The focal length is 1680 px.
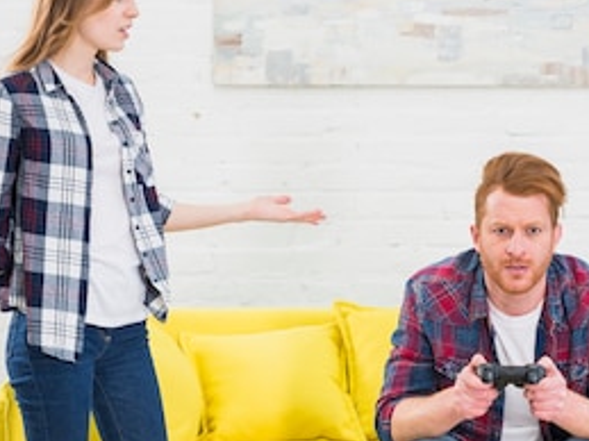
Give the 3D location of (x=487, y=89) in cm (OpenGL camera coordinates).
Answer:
(54, 36, -466)

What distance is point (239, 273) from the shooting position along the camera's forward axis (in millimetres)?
4728

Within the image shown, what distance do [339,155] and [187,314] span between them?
81 cm

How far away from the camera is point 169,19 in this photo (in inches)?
186

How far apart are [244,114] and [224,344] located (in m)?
0.98

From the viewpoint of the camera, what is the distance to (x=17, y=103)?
9.79ft

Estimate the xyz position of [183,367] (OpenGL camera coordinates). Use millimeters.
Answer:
(-241, -318, -3676)

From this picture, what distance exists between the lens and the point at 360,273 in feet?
15.4

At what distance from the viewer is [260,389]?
3838 mm

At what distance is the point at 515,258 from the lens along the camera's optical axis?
3178 millimetres

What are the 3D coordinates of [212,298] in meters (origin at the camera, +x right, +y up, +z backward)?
(-0.23, -0.22, -4.73)

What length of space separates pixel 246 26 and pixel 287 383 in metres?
1.24

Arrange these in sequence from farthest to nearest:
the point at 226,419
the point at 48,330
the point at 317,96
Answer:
the point at 317,96 > the point at 226,419 > the point at 48,330

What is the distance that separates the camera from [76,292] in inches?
117

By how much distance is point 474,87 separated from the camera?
4656 mm

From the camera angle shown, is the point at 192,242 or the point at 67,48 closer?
the point at 67,48

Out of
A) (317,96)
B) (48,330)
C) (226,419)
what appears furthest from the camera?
(317,96)

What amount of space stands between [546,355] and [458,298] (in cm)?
21

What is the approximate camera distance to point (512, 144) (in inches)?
184

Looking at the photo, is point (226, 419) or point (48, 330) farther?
point (226, 419)

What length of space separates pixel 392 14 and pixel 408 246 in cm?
64

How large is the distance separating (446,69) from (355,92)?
10.2 inches

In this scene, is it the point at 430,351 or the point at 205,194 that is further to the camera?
the point at 205,194
